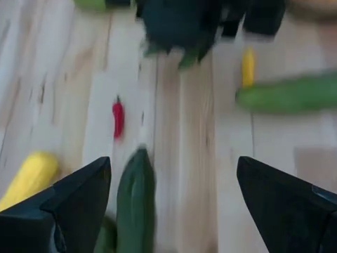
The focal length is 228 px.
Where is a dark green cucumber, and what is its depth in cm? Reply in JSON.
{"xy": [136, 193], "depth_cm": 25.2}
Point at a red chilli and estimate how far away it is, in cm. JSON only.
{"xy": [117, 118], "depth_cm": 30.3}
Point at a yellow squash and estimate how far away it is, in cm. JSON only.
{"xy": [29, 177], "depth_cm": 27.1}
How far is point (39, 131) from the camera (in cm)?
33.0
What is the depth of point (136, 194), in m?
0.252
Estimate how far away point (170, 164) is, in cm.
28.2
